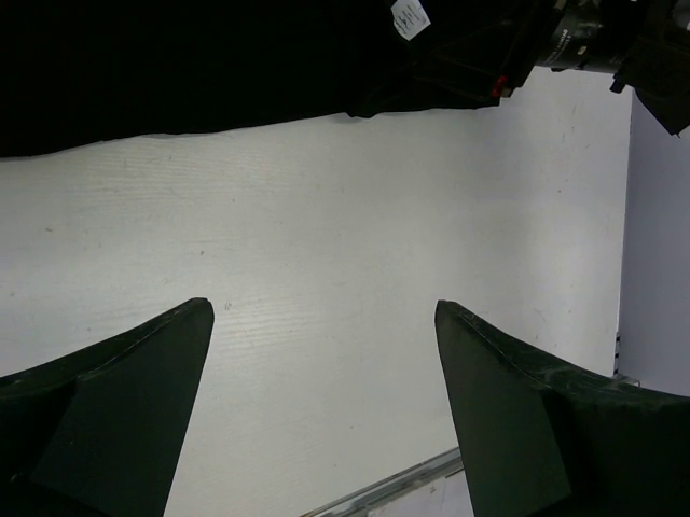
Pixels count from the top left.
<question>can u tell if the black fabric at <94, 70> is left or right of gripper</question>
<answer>left</answer>
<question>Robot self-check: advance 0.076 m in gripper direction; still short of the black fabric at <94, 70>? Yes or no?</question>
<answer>Yes</answer>
